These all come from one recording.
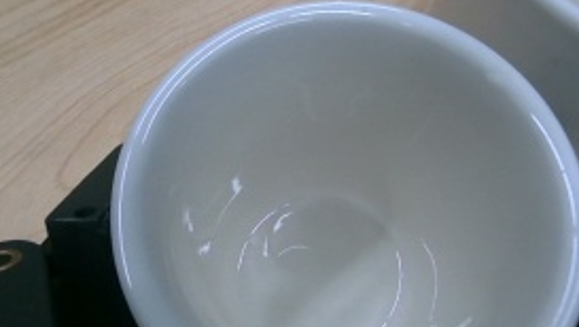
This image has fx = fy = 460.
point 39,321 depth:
60 mm.
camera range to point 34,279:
68 mm.
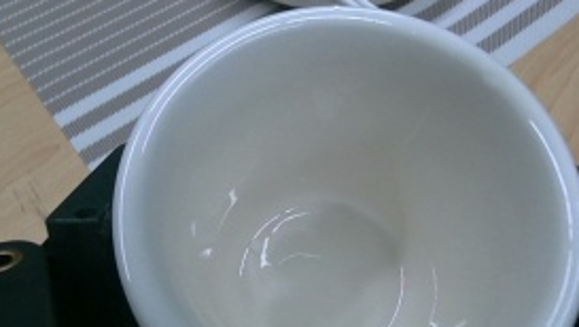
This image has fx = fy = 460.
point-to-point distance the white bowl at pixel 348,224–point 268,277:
22 mm.
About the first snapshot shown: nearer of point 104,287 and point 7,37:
Point 104,287.
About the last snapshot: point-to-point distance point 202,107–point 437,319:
61 mm.
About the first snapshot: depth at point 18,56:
151 mm.
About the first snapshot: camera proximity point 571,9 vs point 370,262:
Point 571,9.
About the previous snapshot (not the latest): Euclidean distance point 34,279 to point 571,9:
95 mm.
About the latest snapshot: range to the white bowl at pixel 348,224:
106 mm.
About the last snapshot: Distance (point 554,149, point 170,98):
66 mm.
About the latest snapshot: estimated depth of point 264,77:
90 mm.
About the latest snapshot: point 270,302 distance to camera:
99 mm.
